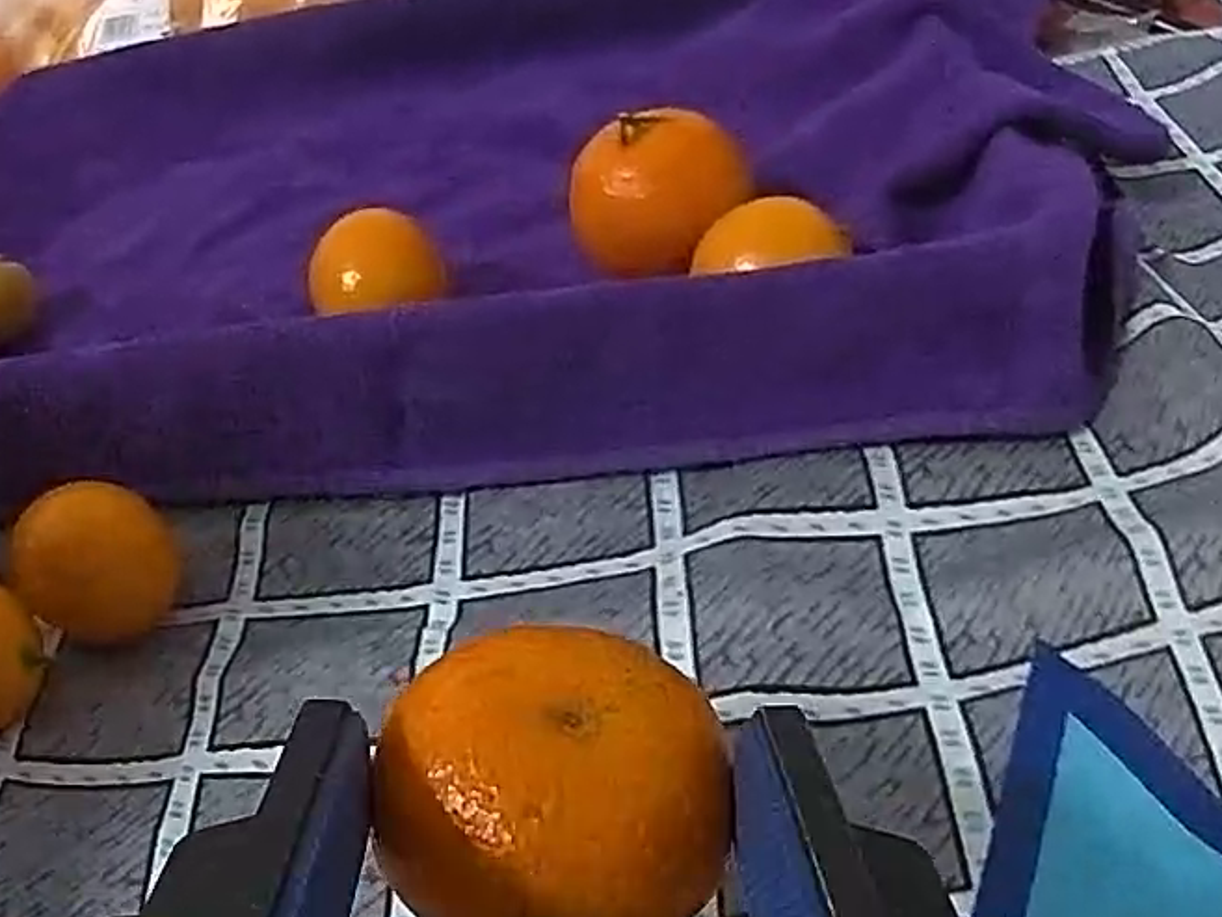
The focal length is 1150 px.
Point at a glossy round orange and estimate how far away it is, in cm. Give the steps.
Position in the image: (659, 181)
Edges: (588, 258), (712, 119)
Apparent span = √((712 − 588)² + (258 − 119)²) = 186 px
Real span ≈ 4.2 cm
Distance = focal length × real span ÷ apparent span = 1150 × 4.2 ÷ 186 = 26.0 cm
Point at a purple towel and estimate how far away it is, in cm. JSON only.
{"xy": [865, 47], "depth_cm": 30.1}
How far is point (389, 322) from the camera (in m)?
0.217
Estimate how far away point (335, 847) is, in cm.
9.8
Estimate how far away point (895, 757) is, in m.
0.165
